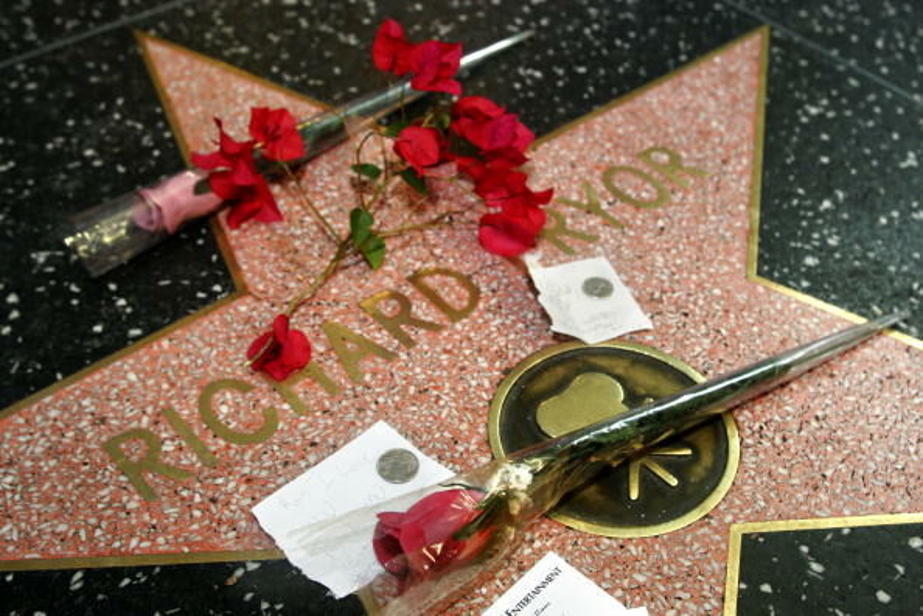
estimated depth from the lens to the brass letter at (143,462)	33 inches
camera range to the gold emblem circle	35 inches
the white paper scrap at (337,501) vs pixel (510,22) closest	The white paper scrap at (337,501)
